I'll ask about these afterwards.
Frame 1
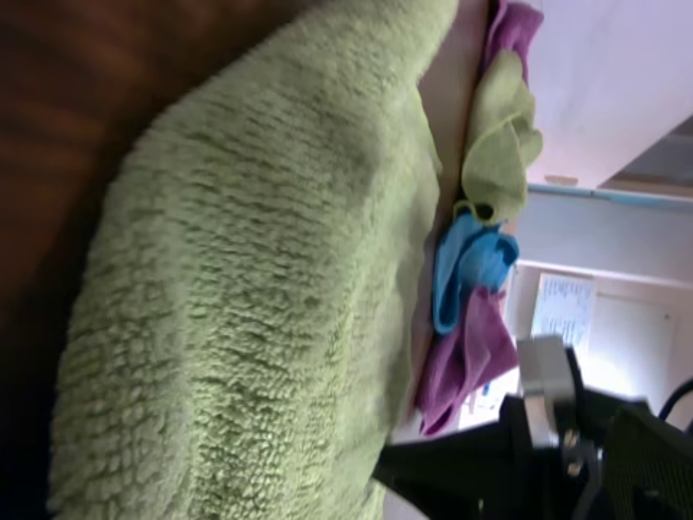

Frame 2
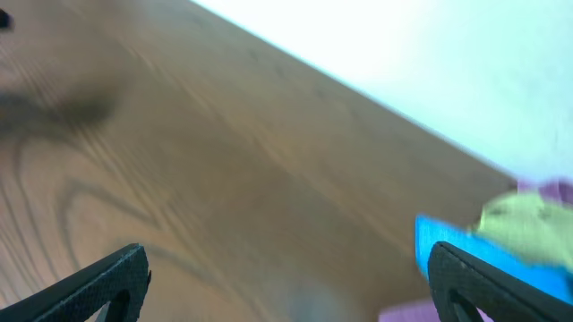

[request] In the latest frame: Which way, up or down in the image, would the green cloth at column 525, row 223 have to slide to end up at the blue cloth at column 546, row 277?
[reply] down
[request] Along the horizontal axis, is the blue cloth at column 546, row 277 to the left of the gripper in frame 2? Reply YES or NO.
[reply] NO
